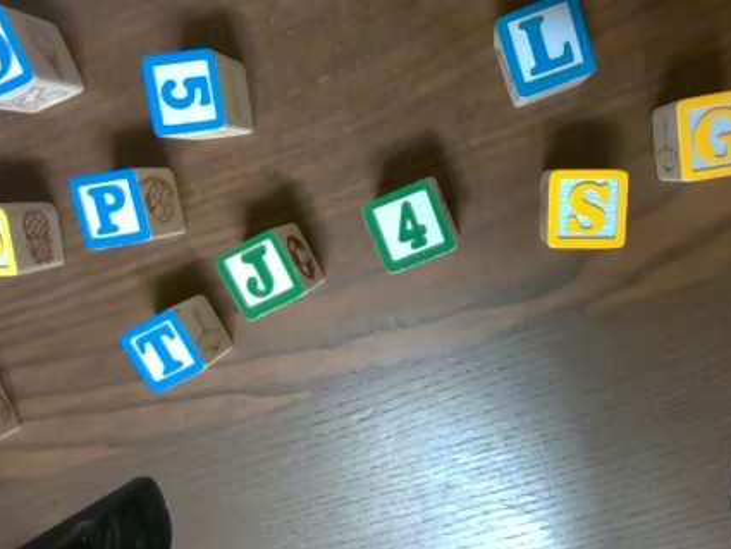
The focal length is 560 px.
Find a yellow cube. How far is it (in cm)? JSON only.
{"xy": [707, 128], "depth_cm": 20.5}
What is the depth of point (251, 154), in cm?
25.0
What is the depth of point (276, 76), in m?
0.241
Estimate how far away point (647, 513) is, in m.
0.276
